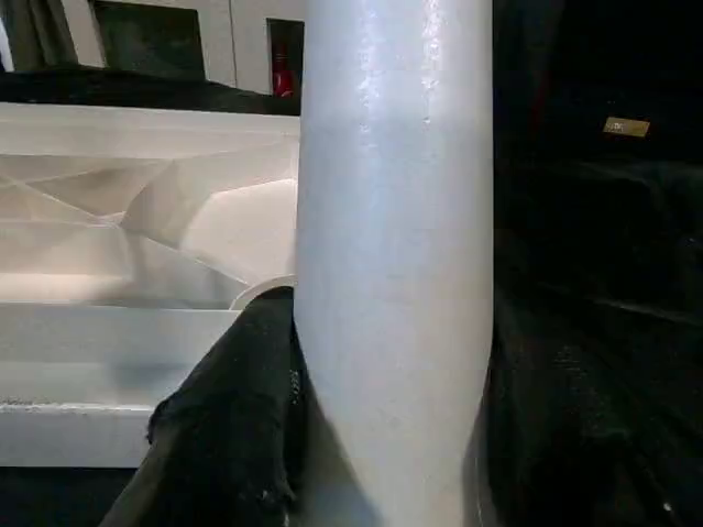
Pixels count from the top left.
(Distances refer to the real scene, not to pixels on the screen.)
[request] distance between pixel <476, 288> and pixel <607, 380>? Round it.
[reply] 3 cm
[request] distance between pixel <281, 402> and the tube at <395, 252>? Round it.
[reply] 3 cm
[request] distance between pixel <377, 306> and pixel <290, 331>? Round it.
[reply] 2 cm
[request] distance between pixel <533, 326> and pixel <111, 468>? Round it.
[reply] 17 cm
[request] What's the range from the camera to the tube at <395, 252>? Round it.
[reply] Approximately 8 cm.
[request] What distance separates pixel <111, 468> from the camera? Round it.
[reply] I'd estimate 17 cm.
